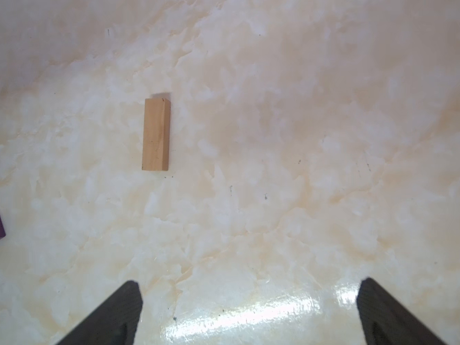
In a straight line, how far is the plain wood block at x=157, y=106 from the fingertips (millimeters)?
My estimate: 217 mm.
